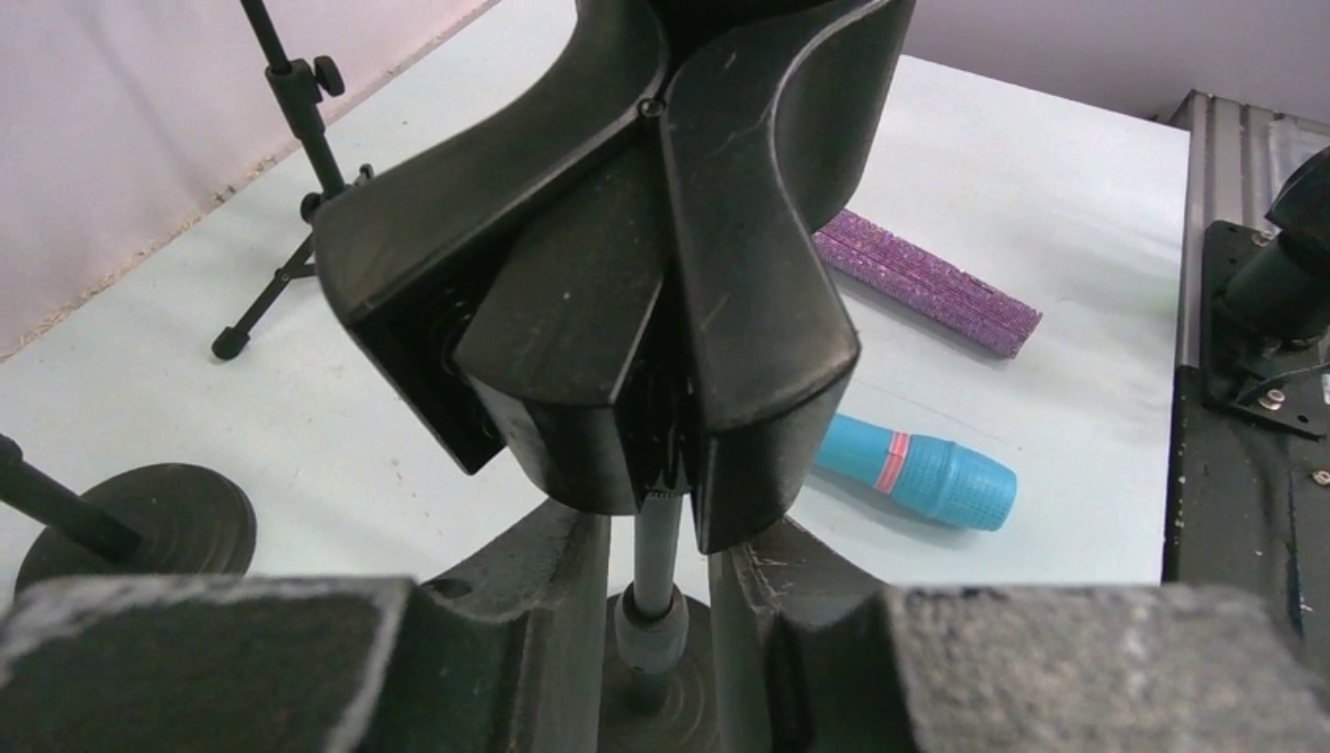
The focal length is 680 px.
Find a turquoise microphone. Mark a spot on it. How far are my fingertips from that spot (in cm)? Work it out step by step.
Where the fingertips would meet: pixel (662, 464), depth ≈ 14.9 cm
Turquoise microphone: pixel (949, 482), depth ≈ 36.3 cm
Ahead = object depth - fingertip depth = 36.3 - 14.9 = 21.4 cm
Right of the fingertips ≈ 15.3 cm
Down from the fingertips ≈ 3.8 cm
Straight-line distance = √(ahead² + right² + down²) = √(21.4² + 15.3² + 3.8²) = 26.6 cm
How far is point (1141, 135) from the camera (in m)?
0.625
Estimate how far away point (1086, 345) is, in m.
0.475
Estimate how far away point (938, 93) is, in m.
0.657
